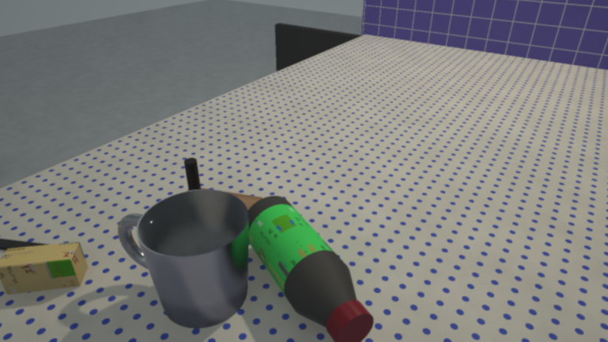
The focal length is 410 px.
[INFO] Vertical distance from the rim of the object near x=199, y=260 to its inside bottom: 2.7 inches
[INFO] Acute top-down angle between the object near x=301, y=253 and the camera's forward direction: 30 deg
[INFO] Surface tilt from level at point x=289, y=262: 43 deg
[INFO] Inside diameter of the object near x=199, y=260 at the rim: 3.0 inches
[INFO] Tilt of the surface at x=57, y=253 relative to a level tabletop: 0 deg
